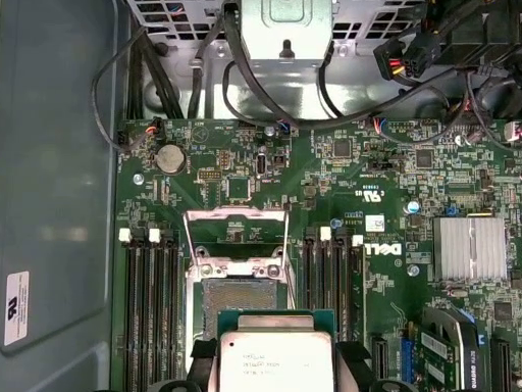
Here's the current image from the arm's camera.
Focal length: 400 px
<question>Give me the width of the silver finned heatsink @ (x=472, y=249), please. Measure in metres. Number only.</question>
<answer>0.046</answer>
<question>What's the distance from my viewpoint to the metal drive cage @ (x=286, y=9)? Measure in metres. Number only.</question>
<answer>0.213</answer>
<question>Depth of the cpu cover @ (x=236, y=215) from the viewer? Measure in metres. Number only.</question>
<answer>0.286</answer>
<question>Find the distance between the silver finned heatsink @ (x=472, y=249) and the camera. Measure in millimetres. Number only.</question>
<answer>272</answer>
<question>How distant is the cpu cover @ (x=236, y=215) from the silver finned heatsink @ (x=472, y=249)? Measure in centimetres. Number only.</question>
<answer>16.3</answer>
